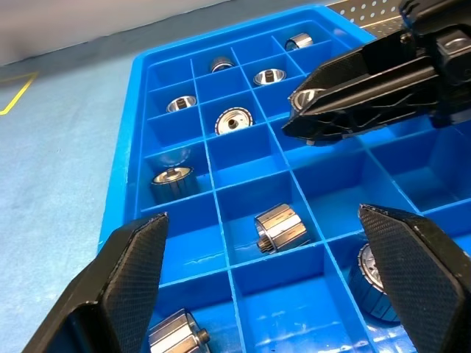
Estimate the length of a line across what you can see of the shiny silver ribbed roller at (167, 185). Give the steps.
Actual span ~ 3.4 cm
Endpoints: (151, 190), (196, 177)
Apparent span = sqrt((196 - 151)**2 + (190 - 177)**2) = 47 px
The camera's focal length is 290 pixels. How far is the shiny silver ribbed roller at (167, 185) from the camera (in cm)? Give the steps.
Distance = focal length * actual span / apparent span = 290 * 3.4 / 47 = 21.0 cm
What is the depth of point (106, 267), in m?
0.07
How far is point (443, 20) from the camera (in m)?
0.12
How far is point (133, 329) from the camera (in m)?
0.07
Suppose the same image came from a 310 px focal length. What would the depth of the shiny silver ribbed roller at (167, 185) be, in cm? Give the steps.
Distance = focal length * actual span / apparent span = 310 * 3.4 / 47 = 22.4 cm
